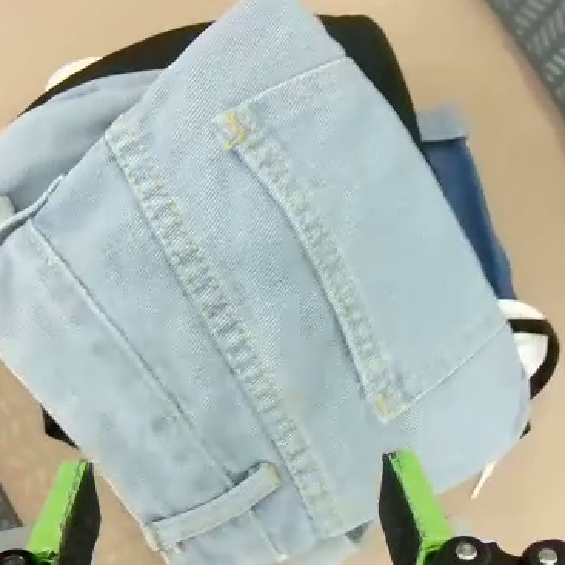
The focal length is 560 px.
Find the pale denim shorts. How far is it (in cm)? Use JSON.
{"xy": [242, 274], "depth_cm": 19.2}
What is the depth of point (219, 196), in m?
0.188
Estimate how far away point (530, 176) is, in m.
0.301
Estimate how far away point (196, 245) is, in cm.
19.1
